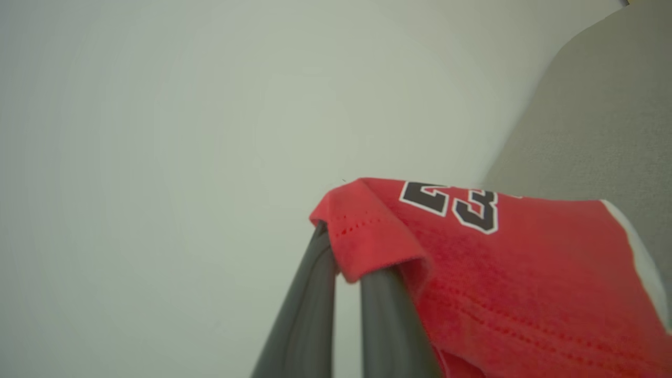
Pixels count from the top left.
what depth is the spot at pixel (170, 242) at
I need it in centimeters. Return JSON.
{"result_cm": 40.0}

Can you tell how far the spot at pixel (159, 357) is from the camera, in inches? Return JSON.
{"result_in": 15.8}

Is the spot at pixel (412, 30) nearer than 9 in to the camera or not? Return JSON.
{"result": false}

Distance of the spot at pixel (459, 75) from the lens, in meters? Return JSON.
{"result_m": 0.566}

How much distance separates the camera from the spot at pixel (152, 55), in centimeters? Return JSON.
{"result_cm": 36.9}

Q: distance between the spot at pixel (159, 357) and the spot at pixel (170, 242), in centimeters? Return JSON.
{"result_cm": 18.9}

